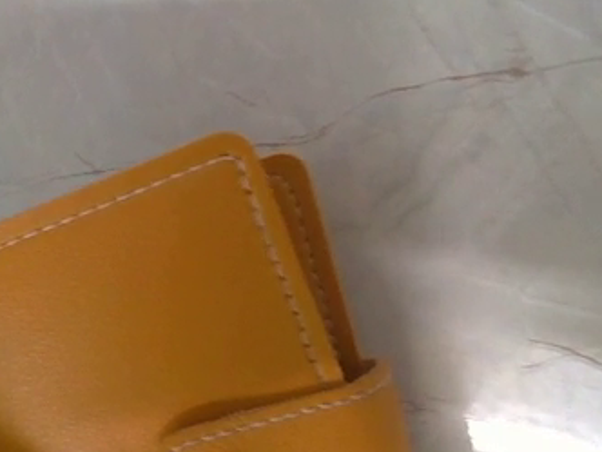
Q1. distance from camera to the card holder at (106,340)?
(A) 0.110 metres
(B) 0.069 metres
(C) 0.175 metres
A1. A

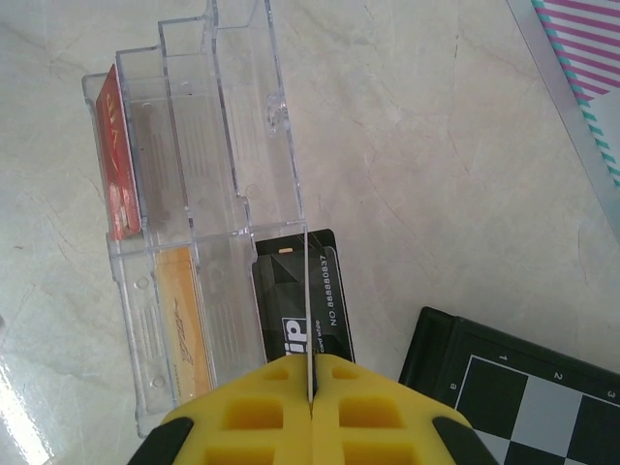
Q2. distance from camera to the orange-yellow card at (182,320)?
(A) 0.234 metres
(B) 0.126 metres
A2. A

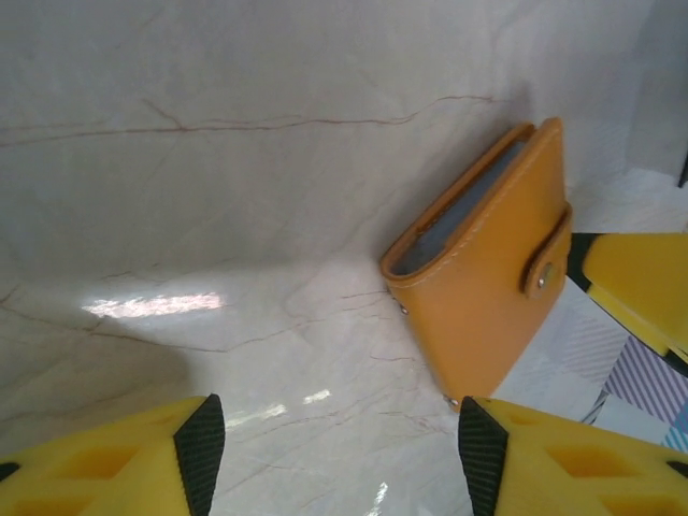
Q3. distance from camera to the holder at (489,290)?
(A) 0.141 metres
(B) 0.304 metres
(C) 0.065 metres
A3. A

